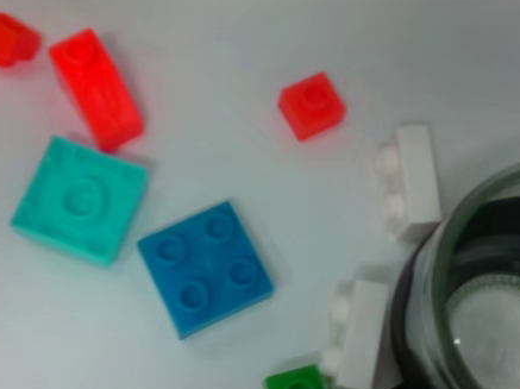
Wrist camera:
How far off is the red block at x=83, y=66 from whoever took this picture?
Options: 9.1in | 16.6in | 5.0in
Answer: 9.1in
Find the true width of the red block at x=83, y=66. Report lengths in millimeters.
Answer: 16mm.
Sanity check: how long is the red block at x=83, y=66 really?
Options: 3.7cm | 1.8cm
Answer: 3.7cm
